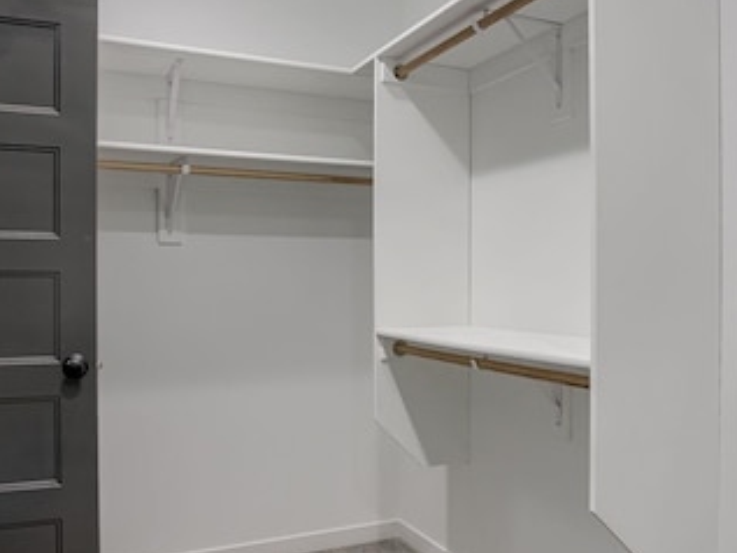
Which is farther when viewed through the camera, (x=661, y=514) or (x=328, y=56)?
(x=328, y=56)

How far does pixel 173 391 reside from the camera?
3183 mm

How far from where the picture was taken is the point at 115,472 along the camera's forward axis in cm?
309

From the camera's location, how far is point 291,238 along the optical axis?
3.38 metres

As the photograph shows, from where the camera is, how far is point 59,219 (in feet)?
7.81

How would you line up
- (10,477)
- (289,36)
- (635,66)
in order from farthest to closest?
(289,36) → (10,477) → (635,66)

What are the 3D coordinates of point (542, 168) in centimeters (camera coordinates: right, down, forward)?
(57, -35, 249)

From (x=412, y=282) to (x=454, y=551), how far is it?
3.71 feet

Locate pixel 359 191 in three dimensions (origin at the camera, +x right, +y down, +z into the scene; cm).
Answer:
(-4, -38, 348)

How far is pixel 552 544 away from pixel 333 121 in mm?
1958

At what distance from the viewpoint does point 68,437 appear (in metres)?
2.39

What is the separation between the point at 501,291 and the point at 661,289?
38.4 inches

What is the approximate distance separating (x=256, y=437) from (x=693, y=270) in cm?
210

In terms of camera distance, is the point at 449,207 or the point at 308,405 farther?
the point at 308,405

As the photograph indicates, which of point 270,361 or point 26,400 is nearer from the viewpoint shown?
point 26,400

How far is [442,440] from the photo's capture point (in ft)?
9.39

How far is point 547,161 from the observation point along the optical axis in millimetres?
2471

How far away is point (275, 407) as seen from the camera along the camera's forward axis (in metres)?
3.36

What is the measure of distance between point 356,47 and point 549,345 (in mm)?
1865

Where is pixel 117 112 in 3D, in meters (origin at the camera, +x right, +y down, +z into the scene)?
(-0.96, -0.63, 3.10)

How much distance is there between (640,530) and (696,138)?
92cm

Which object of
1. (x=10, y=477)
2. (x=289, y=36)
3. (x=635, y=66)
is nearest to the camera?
(x=635, y=66)

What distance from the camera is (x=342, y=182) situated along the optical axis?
3.26 meters
